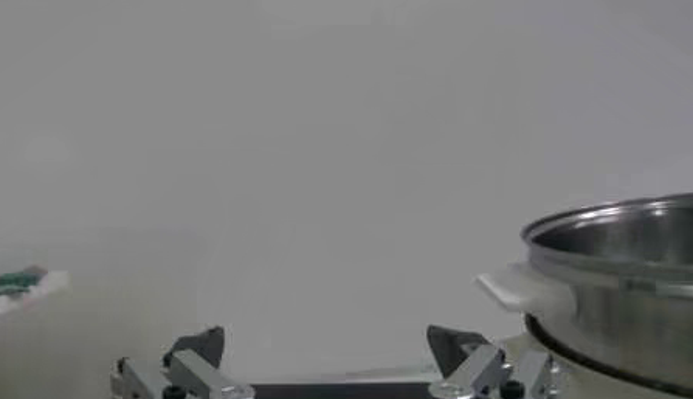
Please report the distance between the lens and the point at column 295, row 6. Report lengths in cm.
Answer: ~63.5 cm
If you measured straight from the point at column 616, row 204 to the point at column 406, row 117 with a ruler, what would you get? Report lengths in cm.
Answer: ~26.4 cm
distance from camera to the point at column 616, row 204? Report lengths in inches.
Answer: ~19.5 in
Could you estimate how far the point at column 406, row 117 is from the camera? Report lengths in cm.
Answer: ~66.1 cm
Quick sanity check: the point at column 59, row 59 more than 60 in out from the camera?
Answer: No
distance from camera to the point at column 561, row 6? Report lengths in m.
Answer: ~0.659 m
